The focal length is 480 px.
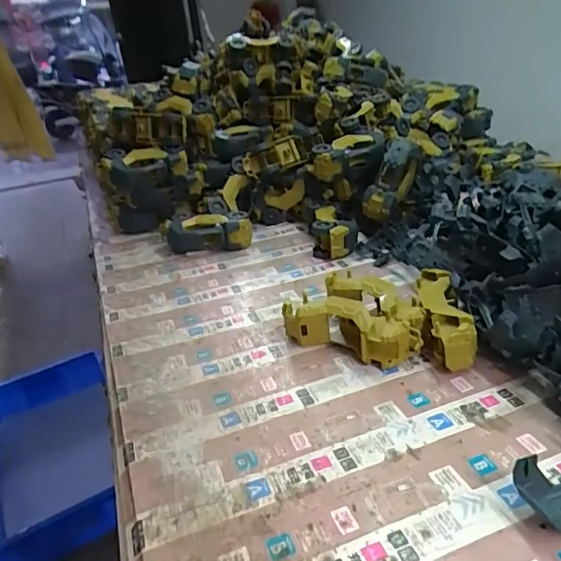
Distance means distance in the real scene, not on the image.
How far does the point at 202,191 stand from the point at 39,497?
1.064 m

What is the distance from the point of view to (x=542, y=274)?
549 mm

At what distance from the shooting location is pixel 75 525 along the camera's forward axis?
1131 mm

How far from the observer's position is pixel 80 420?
5.365ft

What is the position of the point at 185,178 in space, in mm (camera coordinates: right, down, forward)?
(-215, -230, 1079)

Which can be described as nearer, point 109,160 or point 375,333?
point 375,333

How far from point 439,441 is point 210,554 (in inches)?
9.03

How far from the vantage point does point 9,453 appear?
5.159ft

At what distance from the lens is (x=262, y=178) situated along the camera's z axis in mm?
1018

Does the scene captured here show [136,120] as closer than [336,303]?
No

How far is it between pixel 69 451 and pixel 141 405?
47.38 inches

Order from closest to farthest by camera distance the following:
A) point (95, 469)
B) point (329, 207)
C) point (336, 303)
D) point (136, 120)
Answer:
point (336, 303)
point (329, 207)
point (136, 120)
point (95, 469)

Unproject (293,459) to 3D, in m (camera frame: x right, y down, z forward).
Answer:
(0.012, 0.169, 0.452)

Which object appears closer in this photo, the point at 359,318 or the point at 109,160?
the point at 359,318

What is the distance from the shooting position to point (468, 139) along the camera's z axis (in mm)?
1360

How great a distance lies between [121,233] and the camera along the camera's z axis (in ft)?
3.541

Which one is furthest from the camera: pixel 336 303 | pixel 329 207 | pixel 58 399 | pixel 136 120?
pixel 58 399

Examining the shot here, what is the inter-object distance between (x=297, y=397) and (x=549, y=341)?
0.904 feet

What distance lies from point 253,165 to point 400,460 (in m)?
0.743

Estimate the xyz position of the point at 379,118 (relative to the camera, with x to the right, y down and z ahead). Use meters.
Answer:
(0.219, -0.359, 1.061)

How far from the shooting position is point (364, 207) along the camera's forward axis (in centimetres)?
91.4

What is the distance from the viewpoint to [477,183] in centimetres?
90.0

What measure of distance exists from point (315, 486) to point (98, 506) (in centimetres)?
94.0
